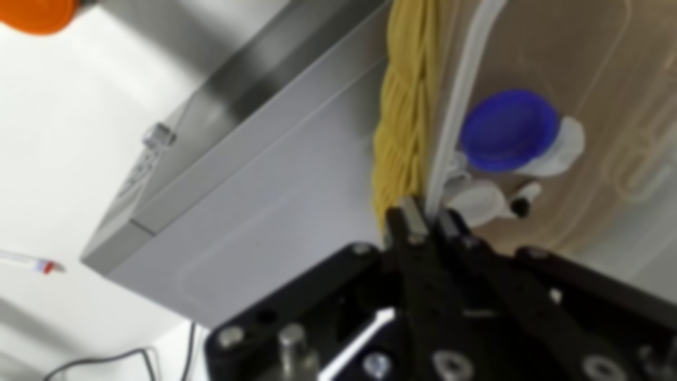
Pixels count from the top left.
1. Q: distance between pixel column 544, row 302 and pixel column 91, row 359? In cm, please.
Close to 101.2 centimeters.
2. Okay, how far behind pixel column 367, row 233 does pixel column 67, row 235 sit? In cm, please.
Around 29.6 centimeters deeper.
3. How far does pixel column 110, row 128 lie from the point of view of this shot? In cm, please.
The depth is 50.9 centimeters.
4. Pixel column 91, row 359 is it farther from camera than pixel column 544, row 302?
Yes.
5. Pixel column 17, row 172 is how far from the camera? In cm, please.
Estimated at 53.9 centimeters.
